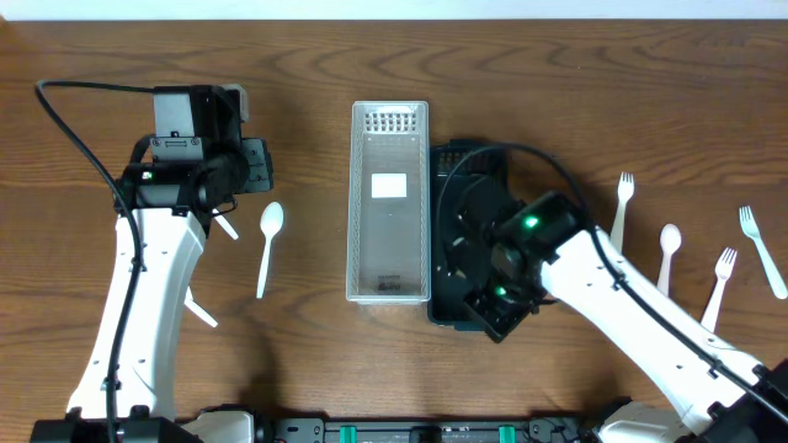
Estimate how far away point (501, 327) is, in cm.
65.5
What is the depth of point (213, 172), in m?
0.542
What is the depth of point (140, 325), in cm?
43.4
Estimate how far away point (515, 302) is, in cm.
63.8
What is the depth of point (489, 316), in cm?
66.1
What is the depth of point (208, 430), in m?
0.582
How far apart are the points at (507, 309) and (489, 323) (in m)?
0.027
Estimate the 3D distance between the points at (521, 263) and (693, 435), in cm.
21.2
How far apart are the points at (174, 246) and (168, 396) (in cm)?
12.1
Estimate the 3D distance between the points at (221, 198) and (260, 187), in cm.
12.1
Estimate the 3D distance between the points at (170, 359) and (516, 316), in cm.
38.8
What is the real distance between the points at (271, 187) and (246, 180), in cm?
3.0
